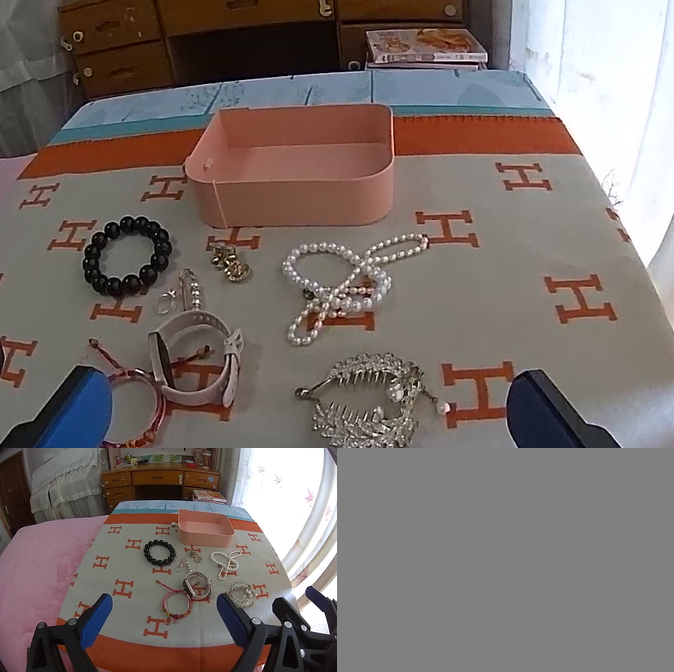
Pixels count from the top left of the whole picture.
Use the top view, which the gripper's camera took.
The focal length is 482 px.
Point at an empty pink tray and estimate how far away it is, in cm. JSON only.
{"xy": [363, 196], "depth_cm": 42.7}
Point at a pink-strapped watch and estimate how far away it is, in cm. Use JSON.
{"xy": [199, 360], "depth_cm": 33.8}
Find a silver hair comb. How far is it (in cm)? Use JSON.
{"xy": [367, 401], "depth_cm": 30.3}
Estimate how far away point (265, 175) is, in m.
0.50
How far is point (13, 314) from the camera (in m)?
0.38
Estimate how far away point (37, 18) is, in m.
1.40
